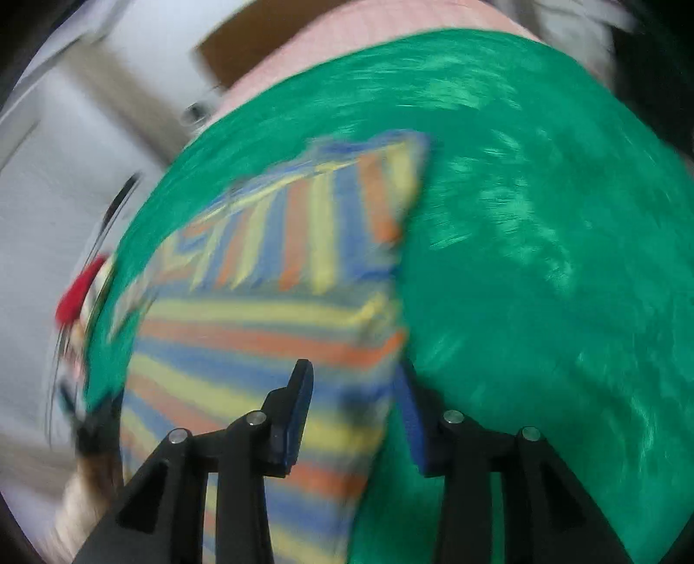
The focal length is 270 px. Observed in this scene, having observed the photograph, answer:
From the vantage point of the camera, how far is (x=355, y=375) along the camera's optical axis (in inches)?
5.58

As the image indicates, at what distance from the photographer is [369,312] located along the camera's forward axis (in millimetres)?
156

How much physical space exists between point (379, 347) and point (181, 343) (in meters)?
0.204

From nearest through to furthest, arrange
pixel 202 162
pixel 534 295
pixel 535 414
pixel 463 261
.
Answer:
pixel 535 414 < pixel 534 295 < pixel 463 261 < pixel 202 162

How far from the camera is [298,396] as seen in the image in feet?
0.280

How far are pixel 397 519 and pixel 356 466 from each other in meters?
0.036

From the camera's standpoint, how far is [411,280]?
0.154m

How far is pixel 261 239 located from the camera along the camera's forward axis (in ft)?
0.783

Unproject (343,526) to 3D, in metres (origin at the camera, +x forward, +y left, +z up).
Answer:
(0.101, 0.004, -0.119)

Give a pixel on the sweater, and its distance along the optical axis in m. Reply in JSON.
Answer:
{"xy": [260, 313], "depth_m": 0.195}

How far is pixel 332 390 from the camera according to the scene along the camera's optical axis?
0.144m

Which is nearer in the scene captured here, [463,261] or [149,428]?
[463,261]

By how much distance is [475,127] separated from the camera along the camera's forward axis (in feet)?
0.614

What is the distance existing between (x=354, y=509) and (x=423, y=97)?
1.273 feet

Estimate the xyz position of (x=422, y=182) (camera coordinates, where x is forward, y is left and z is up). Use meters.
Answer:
(0.186, -0.054, 0.087)

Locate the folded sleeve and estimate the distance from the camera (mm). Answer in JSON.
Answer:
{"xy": [321, 226], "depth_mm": 209}

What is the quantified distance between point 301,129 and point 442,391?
1.312ft

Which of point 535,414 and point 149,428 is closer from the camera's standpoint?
point 535,414

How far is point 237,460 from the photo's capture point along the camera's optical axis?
53 millimetres
